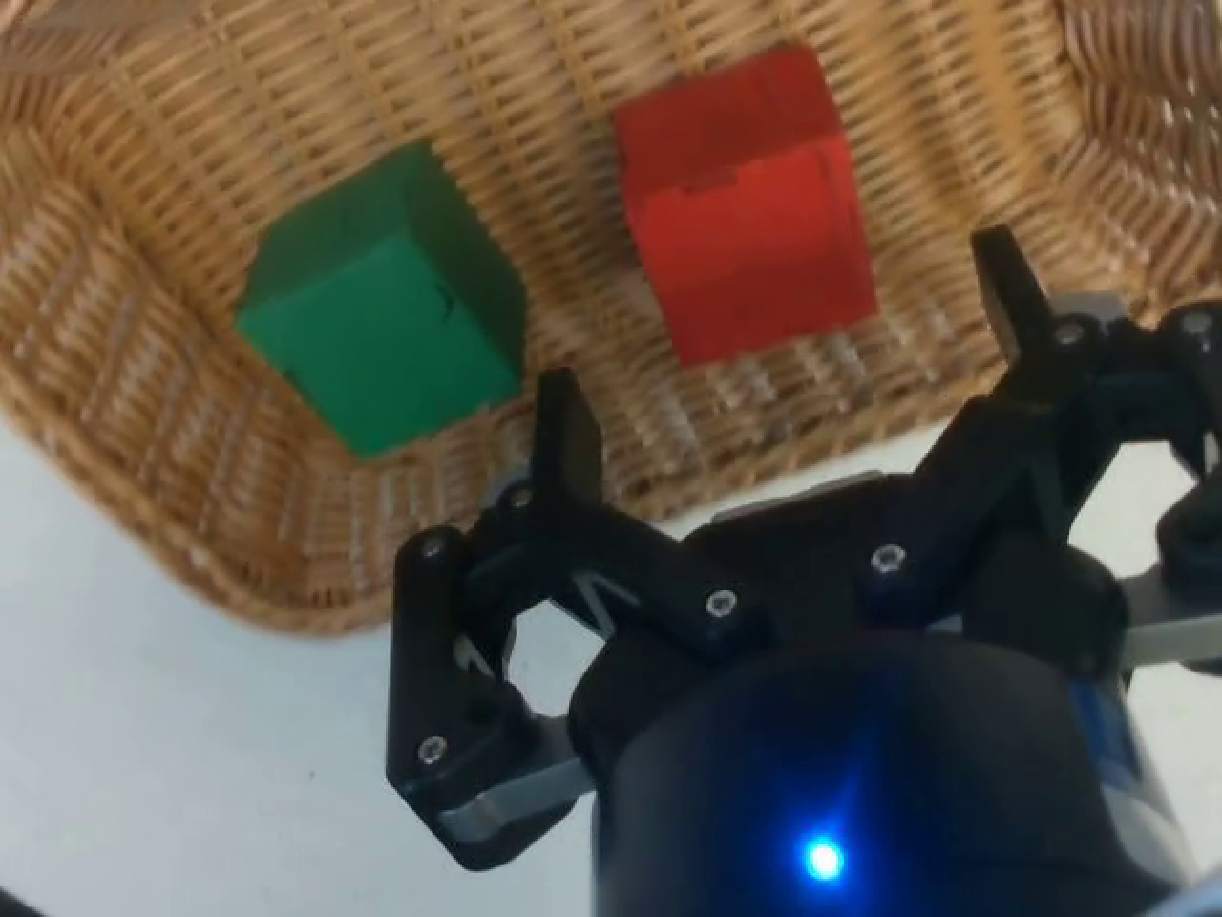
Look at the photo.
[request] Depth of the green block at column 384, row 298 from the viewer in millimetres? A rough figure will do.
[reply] 265 mm
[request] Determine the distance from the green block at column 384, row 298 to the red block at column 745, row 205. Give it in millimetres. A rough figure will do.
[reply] 84 mm
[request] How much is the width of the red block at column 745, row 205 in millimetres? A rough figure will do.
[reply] 49 mm
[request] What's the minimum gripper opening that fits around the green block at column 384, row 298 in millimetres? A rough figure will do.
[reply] 64 mm
